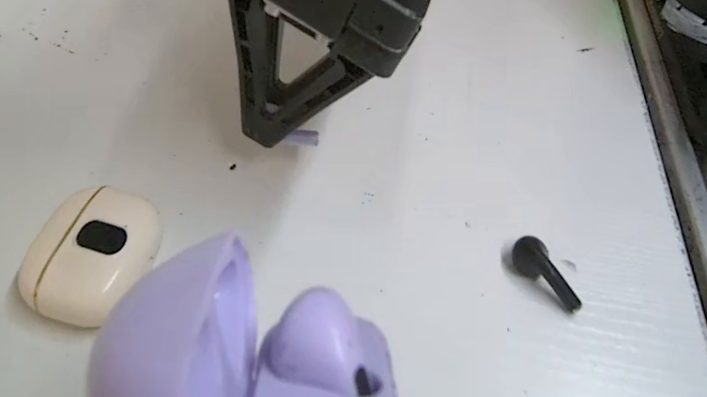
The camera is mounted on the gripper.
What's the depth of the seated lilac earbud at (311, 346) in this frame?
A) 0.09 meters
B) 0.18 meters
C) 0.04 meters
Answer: A
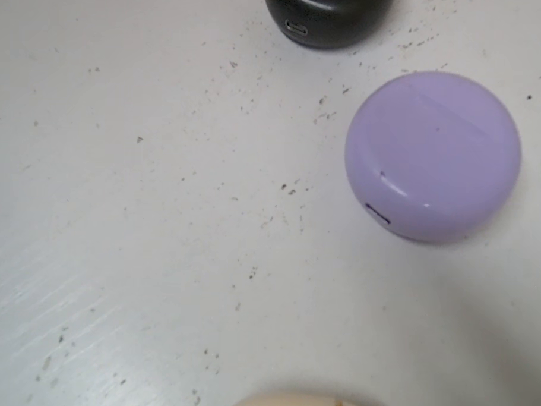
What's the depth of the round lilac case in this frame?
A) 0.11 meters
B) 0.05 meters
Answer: A
